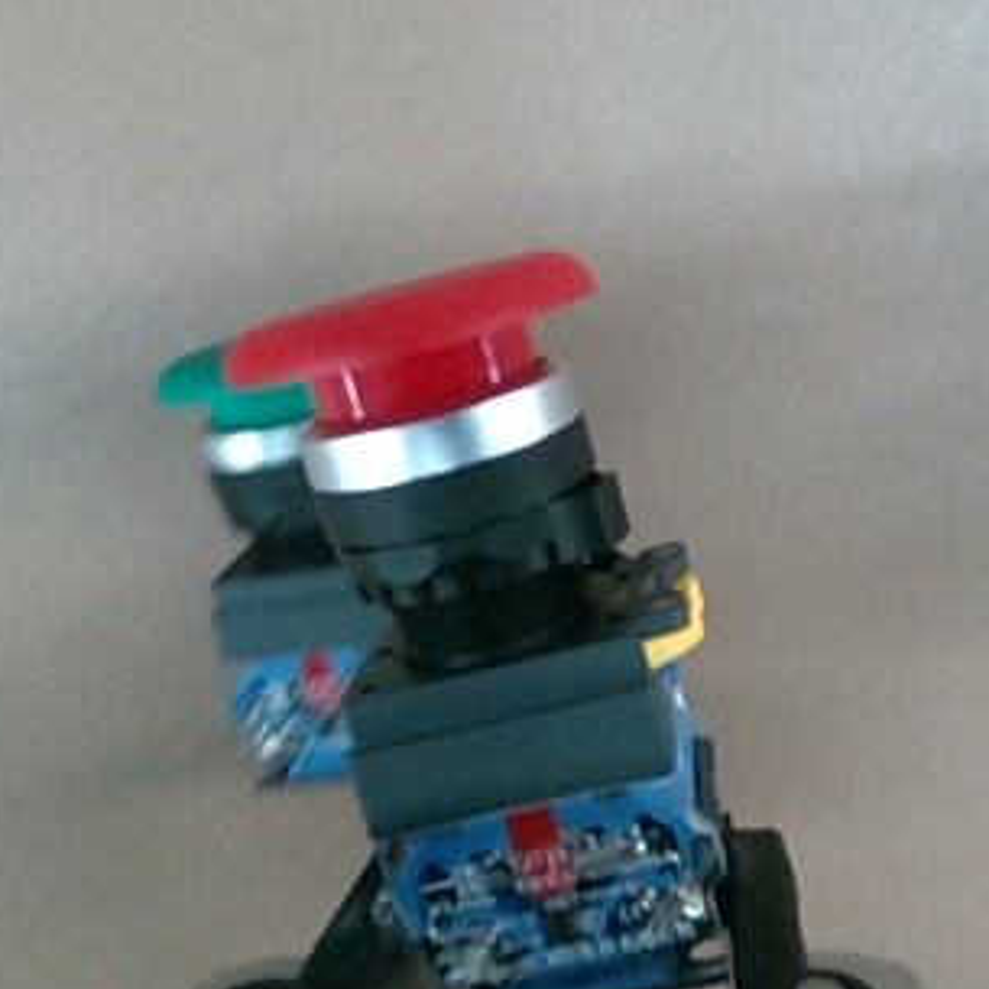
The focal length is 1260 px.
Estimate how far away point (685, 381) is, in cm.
23.3
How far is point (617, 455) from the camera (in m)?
0.237
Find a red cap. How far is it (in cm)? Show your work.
Location: (432, 345)
Endpoints: (399, 288), (432, 413)
Apparent size = sqrt((432 - 399)^2 + (413 - 288)^2) = 129 px
Real size: about 1.3 cm
Distance = focal length * real size / apparent size = 1260 * 1.3 / 129 = 12.7 cm
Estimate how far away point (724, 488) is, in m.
0.237
